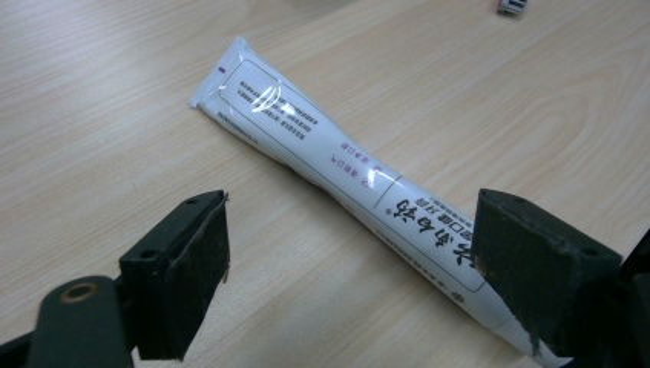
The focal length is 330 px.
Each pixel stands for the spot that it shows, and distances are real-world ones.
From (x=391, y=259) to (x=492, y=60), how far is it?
0.156 metres

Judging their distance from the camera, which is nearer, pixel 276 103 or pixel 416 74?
pixel 276 103

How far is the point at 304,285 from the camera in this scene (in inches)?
5.26

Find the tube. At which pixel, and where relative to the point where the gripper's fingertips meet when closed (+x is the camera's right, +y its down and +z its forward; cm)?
[338,164], offset (-0.4, -1.5, 2.3)

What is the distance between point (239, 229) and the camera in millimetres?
146

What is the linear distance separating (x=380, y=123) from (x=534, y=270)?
0.123 metres

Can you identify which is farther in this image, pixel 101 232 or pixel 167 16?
pixel 167 16

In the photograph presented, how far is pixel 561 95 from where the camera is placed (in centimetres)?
19.8

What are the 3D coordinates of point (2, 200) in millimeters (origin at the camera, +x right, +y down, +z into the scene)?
(-146, 7, 150)

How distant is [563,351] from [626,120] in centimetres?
18.9

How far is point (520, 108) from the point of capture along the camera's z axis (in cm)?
19.1

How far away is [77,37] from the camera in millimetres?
216

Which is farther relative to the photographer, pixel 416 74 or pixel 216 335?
pixel 416 74

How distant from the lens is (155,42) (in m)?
0.215

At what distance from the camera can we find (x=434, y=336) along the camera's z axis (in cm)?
12.5

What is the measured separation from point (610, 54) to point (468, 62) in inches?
3.94

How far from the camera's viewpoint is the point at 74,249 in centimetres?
13.8

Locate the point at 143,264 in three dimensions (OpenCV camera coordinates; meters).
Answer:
(-0.034, 0.015, 0.062)
